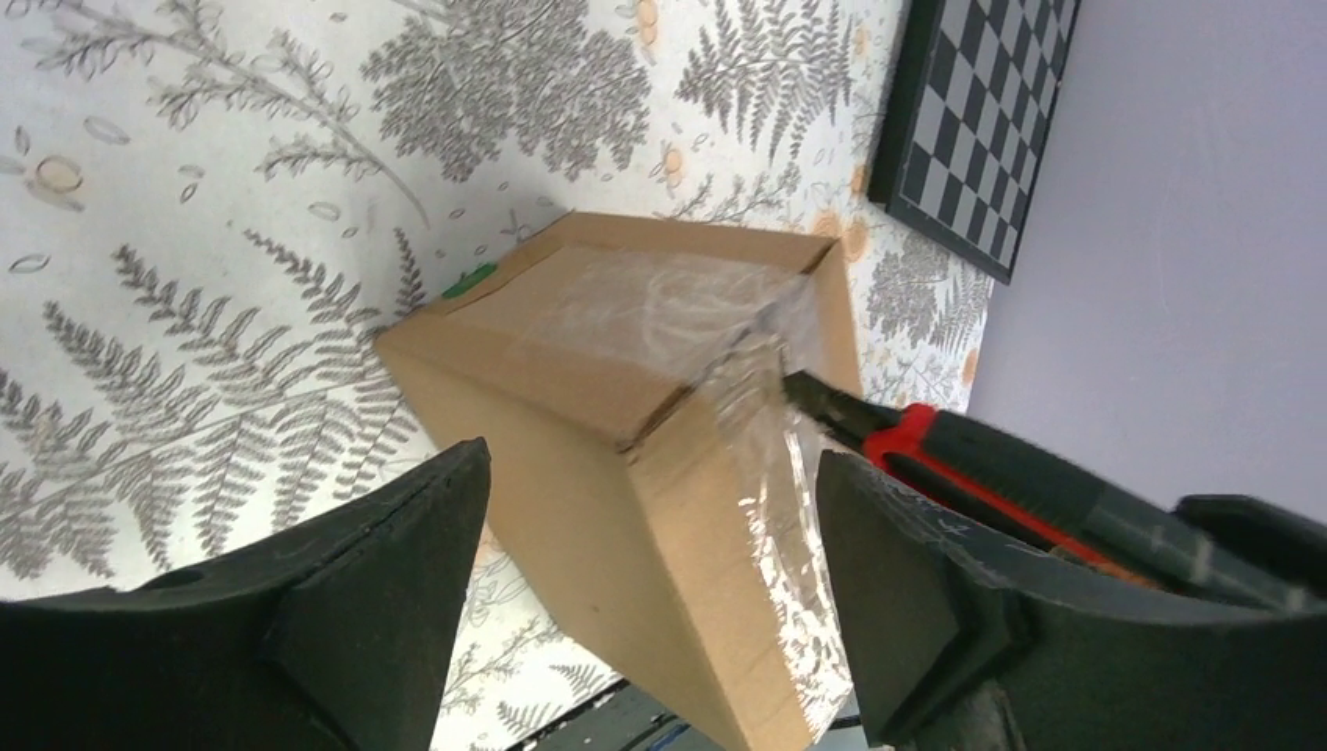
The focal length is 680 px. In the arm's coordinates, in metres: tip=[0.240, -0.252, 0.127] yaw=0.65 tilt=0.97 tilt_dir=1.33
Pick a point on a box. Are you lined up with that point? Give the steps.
Box: at (606, 359)
Going straight down, the gripper lands at: (656, 467)
Offset right in the picture ≈ 0.008 m (measured parallel to the ground, though from here the point appears left of the landing spot)
Offset up in the picture ≈ 0.018 m
Picture right, in the arm's axes = (cos(yaw), sin(yaw)) = (cos(0.65), sin(0.65)) = (0.796, 0.605)
Picture up, in the arm's axes = (-sin(yaw), cos(yaw)) = (-0.605, 0.796)
Move = offset right × picture right + offset up × picture up = 0.008 × (0.796, 0.605) + 0.018 × (-0.605, 0.796) = (-0.005, 0.019) m
New position = tip + move = (0.240, -0.252) + (-0.005, 0.019) = (0.235, -0.233) m
Distance to move = √((-0.005)² + 0.019²) = 0.01965 m
Lined up (within 0.02 m)? 0.01965 < 0.02, so yes
